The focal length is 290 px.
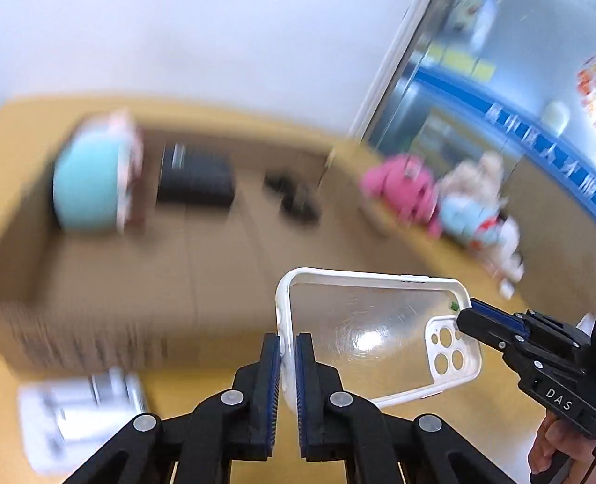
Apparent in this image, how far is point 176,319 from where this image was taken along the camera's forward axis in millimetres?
235

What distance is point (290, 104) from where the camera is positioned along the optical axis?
38.46 inches

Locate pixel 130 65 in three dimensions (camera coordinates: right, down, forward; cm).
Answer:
(-50.5, -56.1, 65.4)

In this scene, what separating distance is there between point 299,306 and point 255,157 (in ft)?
1.265

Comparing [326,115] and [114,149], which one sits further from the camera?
[326,115]

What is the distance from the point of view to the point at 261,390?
8.1 centimetres

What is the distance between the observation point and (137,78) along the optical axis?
69.4 centimetres

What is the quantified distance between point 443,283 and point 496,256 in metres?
0.602

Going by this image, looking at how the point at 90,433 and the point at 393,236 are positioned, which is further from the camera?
the point at 393,236

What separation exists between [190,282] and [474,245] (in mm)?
626

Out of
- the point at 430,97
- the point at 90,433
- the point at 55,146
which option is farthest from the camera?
the point at 430,97

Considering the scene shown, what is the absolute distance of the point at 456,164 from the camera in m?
0.876

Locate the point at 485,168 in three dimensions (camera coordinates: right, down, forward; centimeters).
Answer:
(53.5, -22.0, 67.8)

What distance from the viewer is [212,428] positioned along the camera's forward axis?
5.9 cm

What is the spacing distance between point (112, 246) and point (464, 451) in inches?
12.98

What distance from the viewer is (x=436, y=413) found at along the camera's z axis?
0.257 metres

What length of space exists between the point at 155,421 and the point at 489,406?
0.426 metres

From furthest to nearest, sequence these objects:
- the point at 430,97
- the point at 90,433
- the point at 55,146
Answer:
the point at 430,97, the point at 55,146, the point at 90,433

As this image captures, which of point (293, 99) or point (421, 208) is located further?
point (293, 99)

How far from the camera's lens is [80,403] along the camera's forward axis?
13.5 centimetres

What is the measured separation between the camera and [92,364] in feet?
0.491

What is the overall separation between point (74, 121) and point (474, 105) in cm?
117.8

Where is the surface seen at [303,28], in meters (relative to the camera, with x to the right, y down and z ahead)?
(0.023, -0.729, 0.779)
